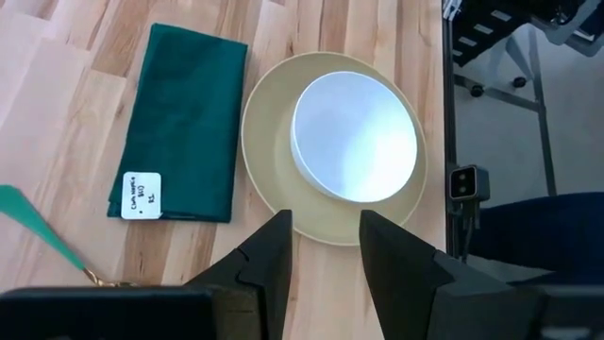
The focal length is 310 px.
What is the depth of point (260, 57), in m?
0.41
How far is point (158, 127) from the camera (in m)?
0.34
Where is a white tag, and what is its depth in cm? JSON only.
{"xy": [142, 196], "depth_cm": 31.2}
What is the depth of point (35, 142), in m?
0.31
